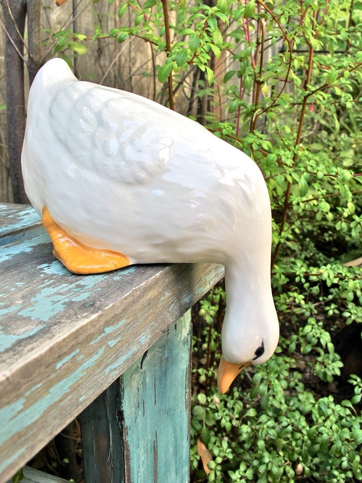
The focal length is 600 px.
Which object has the greater depth, the spot at pixel (76, 359) or the spot at pixel (47, 141)?
=> spot at pixel (47, 141)
how far away is the spot at pixel (47, 141) from the white ceramic duck figurine located at (149, 199)
(in cm) Number only.
=> 9.8
What's the range from the camera to the white ceramic duck figurine located at (149, 199) in cm? Number only.
=> 43.2
Range to the spot at pixel (231, 256) in cm? Number only.
=> 45.2
